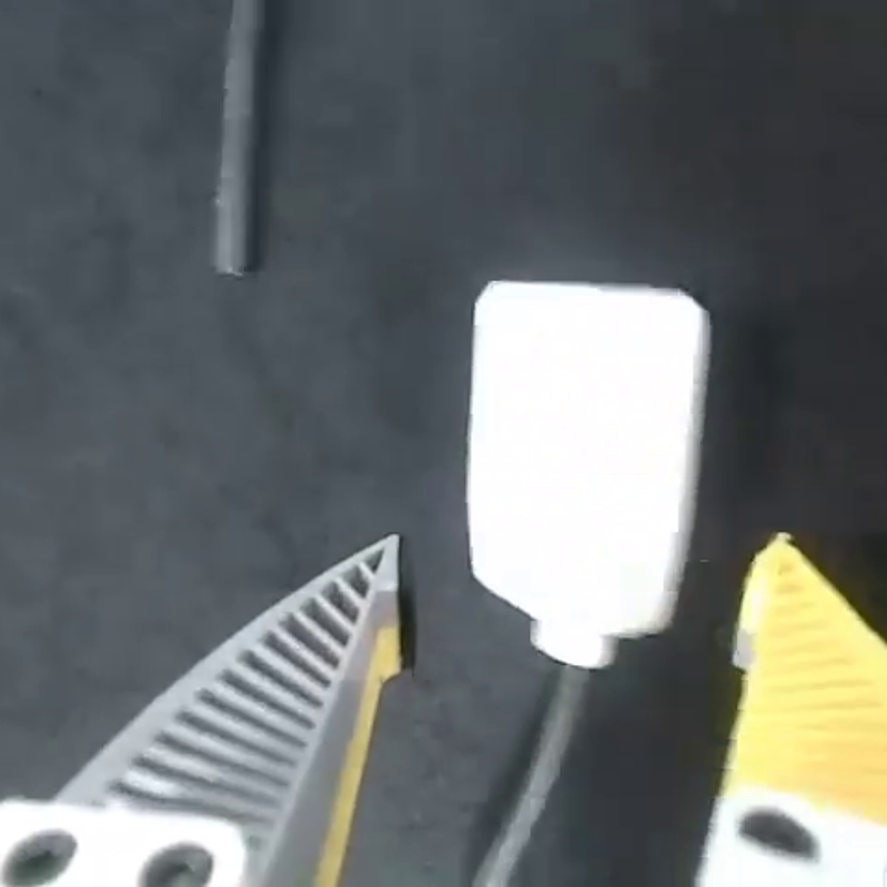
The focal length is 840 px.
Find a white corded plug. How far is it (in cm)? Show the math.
Pixel: (588, 374)
Edge pixels: (574, 663), (594, 287)
Apparent size = sqrt((594 - 574)^2 + (663 - 287)^2) = 377 px
True size ≈ 5.1 cm
Depth = focal length * true size / apparent size = 840 * 5.1 / 377 = 11.4 cm
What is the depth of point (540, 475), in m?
0.113
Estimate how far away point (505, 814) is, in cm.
15.2
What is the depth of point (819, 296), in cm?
13.5
